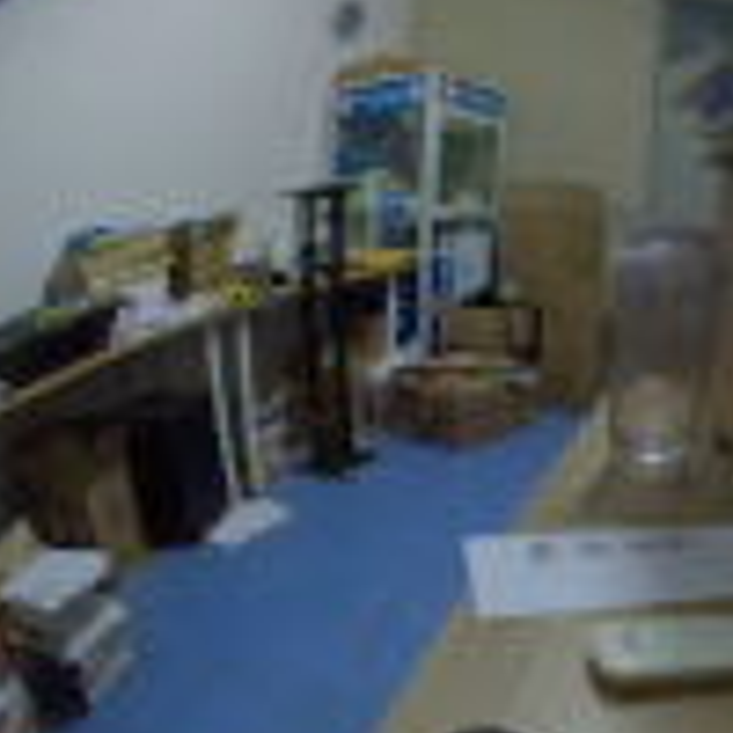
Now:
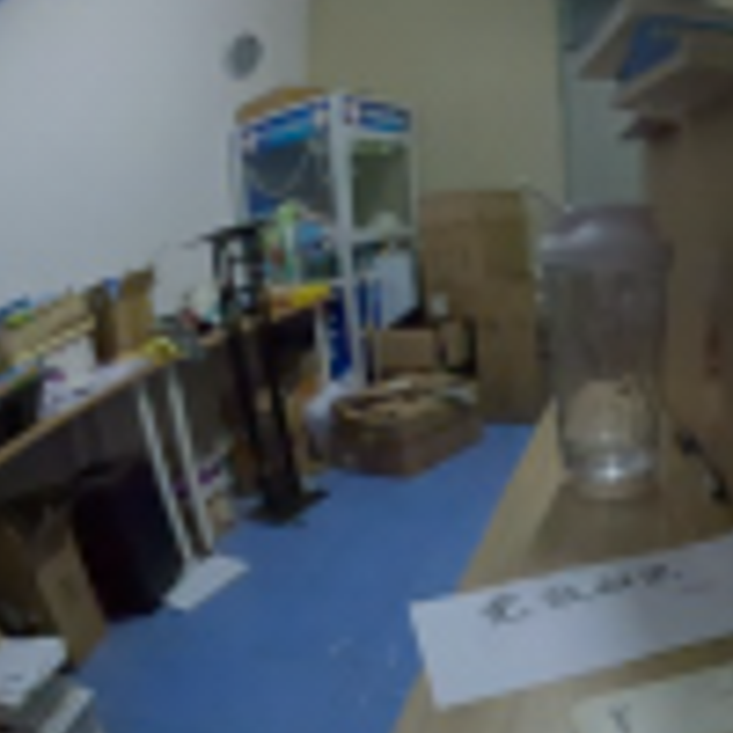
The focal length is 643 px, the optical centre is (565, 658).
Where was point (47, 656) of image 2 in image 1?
[89, 567]
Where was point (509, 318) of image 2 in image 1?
[576, 312]
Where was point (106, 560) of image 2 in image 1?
[155, 489]
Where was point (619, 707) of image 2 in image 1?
[630, 633]
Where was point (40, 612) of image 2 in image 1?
[83, 528]
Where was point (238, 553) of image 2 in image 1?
[284, 500]
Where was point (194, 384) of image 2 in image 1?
[262, 333]
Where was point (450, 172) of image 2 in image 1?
[537, 161]
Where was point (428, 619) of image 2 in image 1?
[479, 551]
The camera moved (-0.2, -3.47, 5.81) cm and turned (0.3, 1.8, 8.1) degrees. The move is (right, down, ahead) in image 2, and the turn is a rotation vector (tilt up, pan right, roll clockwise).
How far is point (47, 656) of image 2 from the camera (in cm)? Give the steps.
In image 1: (89, 567)
Lens distortion: too large to triangulate
Estimated depth ≈ 105.7 cm
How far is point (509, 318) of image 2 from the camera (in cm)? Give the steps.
In image 1: (576, 312)
Lens distortion: too large to triangulate
Estimated depth ≈ 271.3 cm
